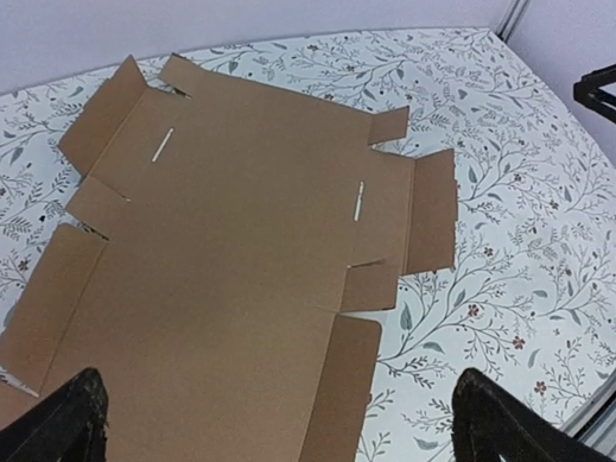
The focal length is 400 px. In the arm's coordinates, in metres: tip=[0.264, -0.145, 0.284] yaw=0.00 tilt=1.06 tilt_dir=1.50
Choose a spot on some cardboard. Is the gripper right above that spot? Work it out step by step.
Cardboard: at (249, 219)
Spot straight below the gripper: (236, 429)
Gap right in the picture: about 0.004 m
Gap up in the picture: about 0.224 m
Picture right, in the arm's axes = (cos(yaw), sin(yaw)) = (cos(0.00), sin(0.00)) = (1.000, 0.000)
Picture up, in the arm's axes = (-sin(yaw), cos(yaw)) = (0.000, 1.000)
Move = gap right * picture right + gap up * picture up = 0.004 * (1.000, 0.000) + 0.224 * (0.000, 1.000) = (0.004, 0.224) m
Goal = tip + move = (0.264, -0.145) + (0.004, 0.224) = (0.268, 0.079) m
Length of the move = sqrt(0.004^2 + 0.224^2) = 0.224 m
Lined up (within 0.02 m)? 0.224 >= 0.02, so no
